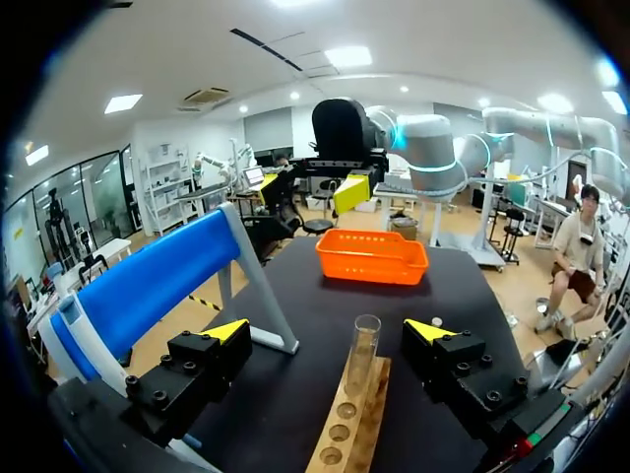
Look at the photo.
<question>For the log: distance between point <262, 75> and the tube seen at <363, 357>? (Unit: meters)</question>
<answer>Approximately 3.905 m</answer>
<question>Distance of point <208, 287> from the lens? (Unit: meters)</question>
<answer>Approximately 1.810 m</answer>
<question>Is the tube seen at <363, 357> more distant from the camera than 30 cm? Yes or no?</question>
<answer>No</answer>
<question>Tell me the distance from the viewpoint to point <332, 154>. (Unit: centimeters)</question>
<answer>Approximately 25.7 cm</answer>
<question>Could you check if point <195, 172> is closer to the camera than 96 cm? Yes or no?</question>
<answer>No</answer>
